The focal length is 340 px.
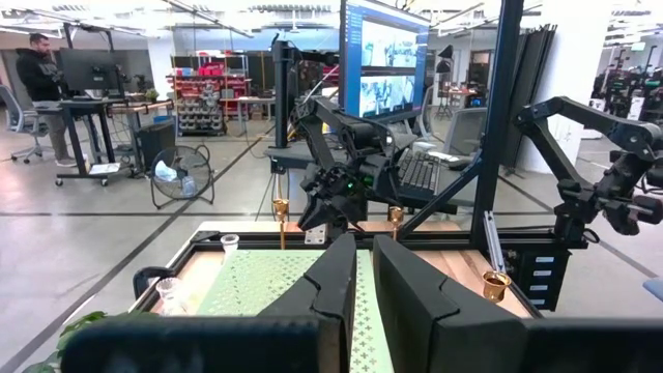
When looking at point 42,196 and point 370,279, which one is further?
point 42,196

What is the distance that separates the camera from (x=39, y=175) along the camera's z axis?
132.05 inches

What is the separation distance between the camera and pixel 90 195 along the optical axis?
2.995m

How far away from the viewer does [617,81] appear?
12.766 feet

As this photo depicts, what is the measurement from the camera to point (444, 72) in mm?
3829

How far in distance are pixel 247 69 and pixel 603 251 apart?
4.102m

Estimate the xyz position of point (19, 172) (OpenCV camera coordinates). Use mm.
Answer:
(-3231, -178, 3401)

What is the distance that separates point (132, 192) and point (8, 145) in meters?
2.205

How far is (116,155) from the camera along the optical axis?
3.465 metres

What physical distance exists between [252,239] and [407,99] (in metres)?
0.802

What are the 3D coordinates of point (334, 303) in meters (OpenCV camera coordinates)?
(0.000, 0.021, 0.063)

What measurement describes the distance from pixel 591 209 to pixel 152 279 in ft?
3.043

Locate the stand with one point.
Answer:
(281, 210)

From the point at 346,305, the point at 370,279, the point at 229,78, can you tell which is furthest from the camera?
the point at 229,78

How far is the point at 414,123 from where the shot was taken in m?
1.445

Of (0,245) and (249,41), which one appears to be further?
(249,41)

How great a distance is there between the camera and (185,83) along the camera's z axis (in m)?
3.957

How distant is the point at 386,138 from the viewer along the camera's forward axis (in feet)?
2.170
